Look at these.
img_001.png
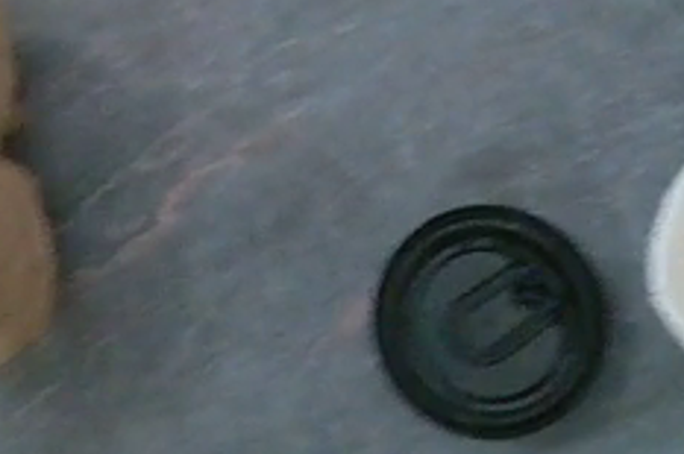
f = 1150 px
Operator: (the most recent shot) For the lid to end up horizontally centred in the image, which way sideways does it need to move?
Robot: Left
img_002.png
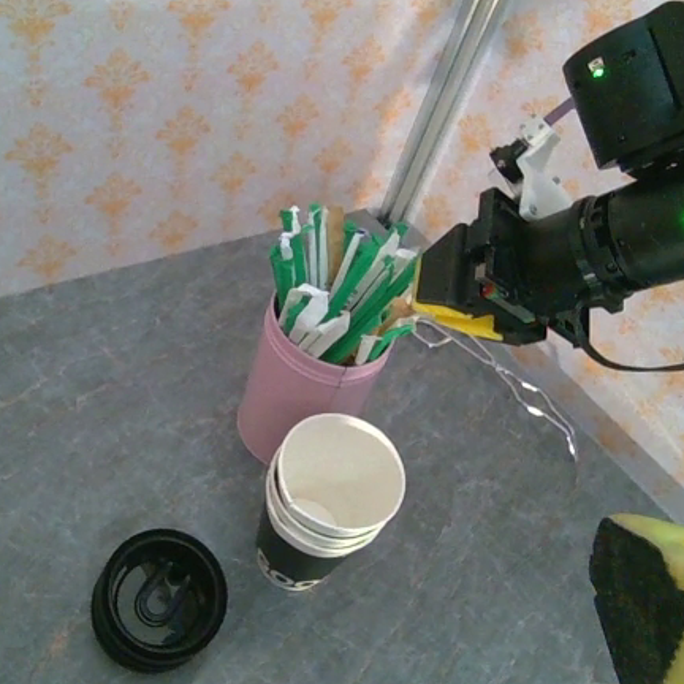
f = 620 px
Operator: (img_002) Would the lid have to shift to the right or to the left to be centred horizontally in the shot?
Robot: Right
